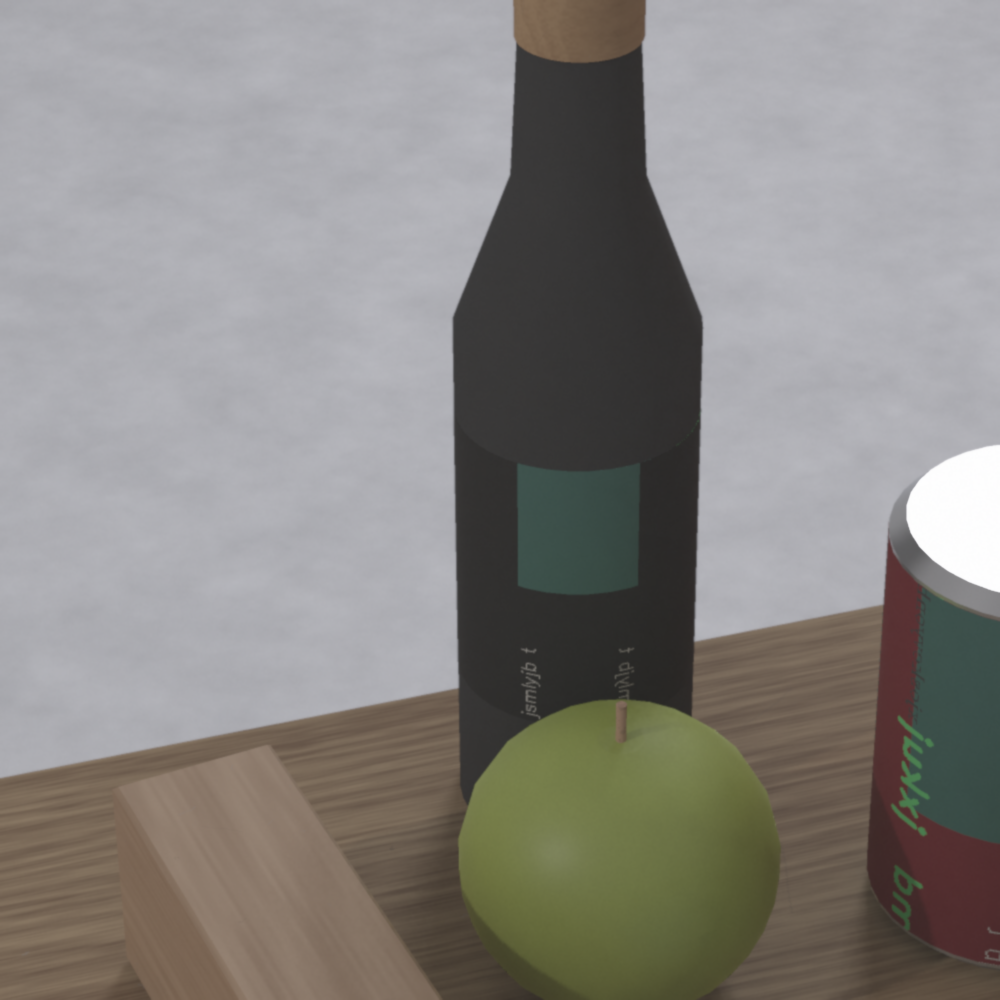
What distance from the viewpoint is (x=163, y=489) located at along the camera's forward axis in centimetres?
232.9

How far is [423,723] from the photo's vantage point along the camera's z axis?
0.93 meters

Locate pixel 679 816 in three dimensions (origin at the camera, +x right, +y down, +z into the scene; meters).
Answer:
(0.041, 0.072, 0.791)

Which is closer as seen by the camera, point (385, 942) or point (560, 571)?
point (385, 942)

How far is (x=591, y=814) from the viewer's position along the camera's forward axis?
0.79 meters

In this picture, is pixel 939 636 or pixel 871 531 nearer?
pixel 939 636

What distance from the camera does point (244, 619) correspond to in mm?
2202

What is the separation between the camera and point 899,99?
110.29 inches

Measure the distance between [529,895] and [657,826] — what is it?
0.03m

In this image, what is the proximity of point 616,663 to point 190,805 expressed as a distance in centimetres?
11.2

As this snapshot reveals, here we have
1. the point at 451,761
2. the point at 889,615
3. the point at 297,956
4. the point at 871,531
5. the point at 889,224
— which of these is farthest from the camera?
the point at 889,224

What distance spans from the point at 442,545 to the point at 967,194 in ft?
2.03

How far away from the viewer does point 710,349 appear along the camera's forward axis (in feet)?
8.12

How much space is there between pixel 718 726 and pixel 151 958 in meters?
0.18

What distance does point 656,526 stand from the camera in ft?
2.73

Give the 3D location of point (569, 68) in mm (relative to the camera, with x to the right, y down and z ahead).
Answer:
(16, -97, 777)

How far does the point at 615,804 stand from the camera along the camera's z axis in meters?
0.79
